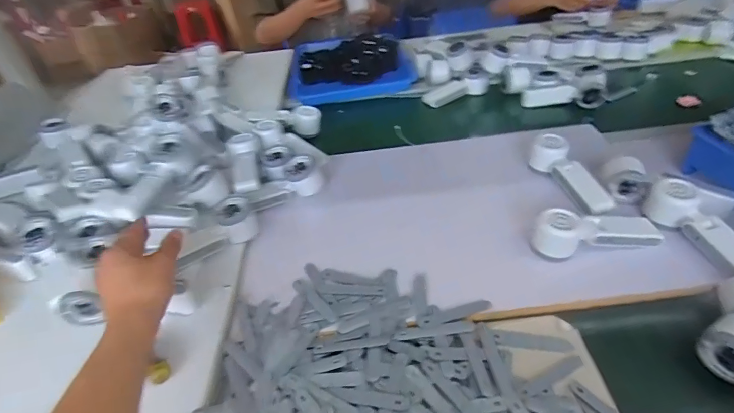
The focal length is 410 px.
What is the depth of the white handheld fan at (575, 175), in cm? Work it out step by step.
Edge pixels: (533, 139), (614, 207)
Physical span ~ 17.0 cm
Span in the image = sqrt((614 - 533)**2 + (207 - 139)**2) = 106 px
Depth = focal length * physical span / span in the image = 410 * 17.0 / 106 = 65.8 cm
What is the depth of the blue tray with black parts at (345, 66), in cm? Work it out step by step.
Edge pixels: (288, 86), (414, 66)
Physical span ~ 36.9 cm
Span in the image = sqrt((414 - 288)**2 + (86 - 66)**2) = 128 px
Depth = focal length * physical span / span in the image = 410 * 36.9 / 128 = 118.2 cm
